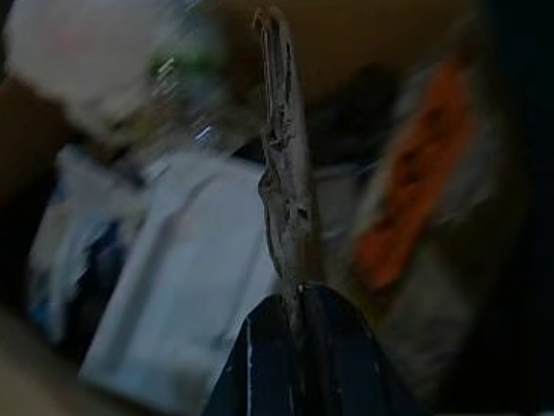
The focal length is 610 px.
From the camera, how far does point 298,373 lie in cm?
8.3

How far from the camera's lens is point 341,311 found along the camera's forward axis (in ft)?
0.307

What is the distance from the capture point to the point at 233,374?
0.085m

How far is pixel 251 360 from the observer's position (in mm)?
84

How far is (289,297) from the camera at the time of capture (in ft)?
0.342

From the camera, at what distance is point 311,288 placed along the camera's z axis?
102 mm

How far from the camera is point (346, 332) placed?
88mm

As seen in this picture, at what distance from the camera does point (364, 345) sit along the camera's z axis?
8.5cm
